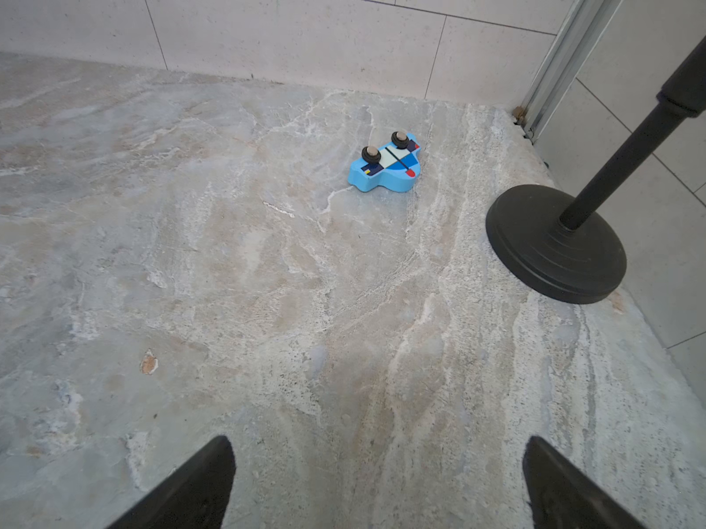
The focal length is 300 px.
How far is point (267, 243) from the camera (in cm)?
21.6
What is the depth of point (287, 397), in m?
0.162
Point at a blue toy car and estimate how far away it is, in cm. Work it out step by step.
Pixel: (387, 166)
Opposite edges: (354, 161), (419, 162)
Size in the image = √((419 − 354)² + (162 − 161)²) = 65 px
Real size ≈ 6.0 cm
Distance = focal length × real size / size in the image = 300 × 6.0 / 65 = 27.7 cm
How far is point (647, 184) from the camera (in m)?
0.277
